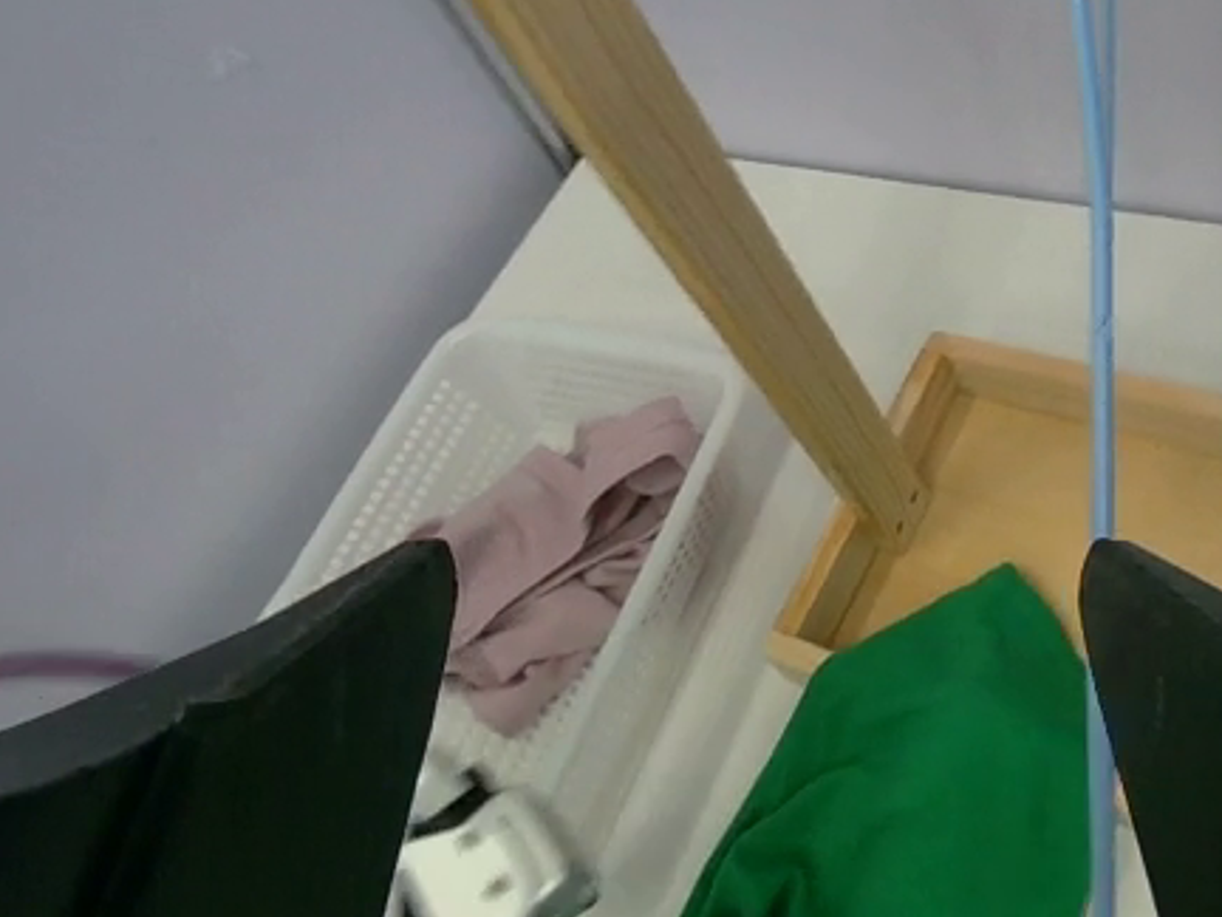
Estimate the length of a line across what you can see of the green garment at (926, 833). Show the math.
True size ≈ 18.8 cm
Edge pixels: (746, 800), (1088, 864)
Size in the image = sqrt((1088 - 746)^2 + (864 - 800)^2) = 348 px
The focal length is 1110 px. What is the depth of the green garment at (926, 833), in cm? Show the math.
Depth = focal length * true size / size in the image = 1110 * 18.8 / 348 = 60.0 cm
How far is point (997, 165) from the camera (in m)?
0.82
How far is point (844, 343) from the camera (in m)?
0.81
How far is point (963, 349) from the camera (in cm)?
70.8
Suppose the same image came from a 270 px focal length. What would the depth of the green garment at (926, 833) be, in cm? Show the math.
Depth = focal length * true size / size in the image = 270 * 18.8 / 348 = 14.6 cm
